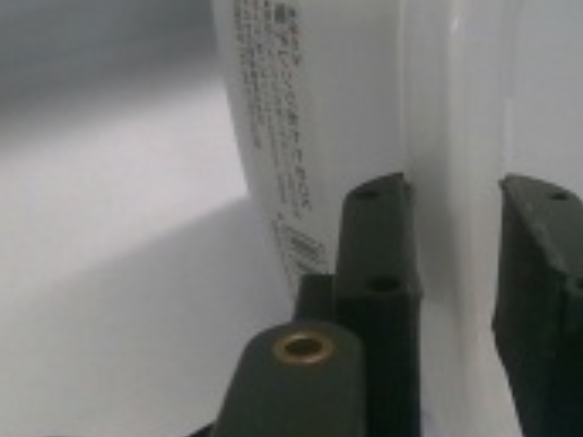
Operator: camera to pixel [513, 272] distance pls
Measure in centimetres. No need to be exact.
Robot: 10 centimetres
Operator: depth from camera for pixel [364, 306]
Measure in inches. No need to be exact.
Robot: 3 inches
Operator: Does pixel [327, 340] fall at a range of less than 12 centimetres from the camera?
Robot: yes
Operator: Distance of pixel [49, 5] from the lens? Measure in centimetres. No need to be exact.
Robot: 21 centimetres
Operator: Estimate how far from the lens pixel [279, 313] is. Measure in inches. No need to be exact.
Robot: 7 inches
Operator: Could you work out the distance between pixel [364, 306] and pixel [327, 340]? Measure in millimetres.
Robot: 7 millimetres
